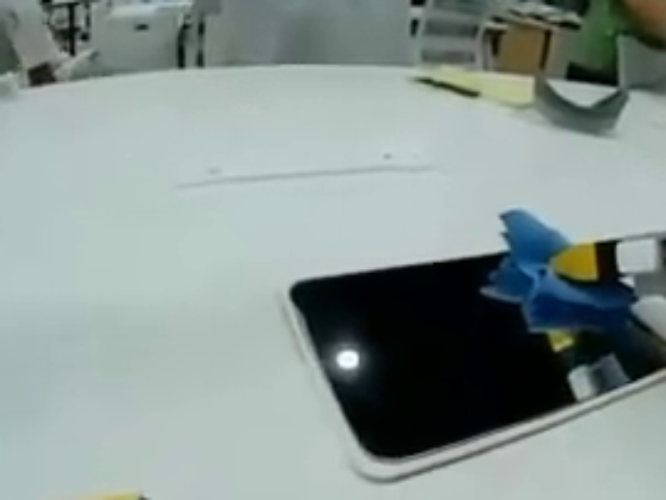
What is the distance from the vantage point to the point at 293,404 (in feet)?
0.881

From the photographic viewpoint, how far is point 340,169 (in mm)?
553

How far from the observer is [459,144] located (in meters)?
0.666

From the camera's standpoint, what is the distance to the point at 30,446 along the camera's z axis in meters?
0.228

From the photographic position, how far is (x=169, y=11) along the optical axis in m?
2.300

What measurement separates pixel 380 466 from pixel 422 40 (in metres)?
3.003

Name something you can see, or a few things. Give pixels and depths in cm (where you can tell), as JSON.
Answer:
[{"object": "mirror", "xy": [459, 355]}, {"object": "white table", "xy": [50, 288], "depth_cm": 34.8}]

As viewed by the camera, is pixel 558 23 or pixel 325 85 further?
pixel 558 23

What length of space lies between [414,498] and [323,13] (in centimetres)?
108.6

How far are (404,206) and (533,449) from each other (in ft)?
0.936

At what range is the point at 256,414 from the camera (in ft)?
0.856

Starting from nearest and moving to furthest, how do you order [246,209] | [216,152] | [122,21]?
1. [246,209]
2. [216,152]
3. [122,21]

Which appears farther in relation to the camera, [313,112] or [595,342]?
[313,112]

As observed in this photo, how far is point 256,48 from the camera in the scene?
1078mm

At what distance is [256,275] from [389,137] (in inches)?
13.98

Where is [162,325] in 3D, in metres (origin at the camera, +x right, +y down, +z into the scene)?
(-0.110, 0.046, 0.320)

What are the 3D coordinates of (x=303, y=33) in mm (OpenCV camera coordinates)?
(-79, -478, 1094)

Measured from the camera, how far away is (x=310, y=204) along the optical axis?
0.478m
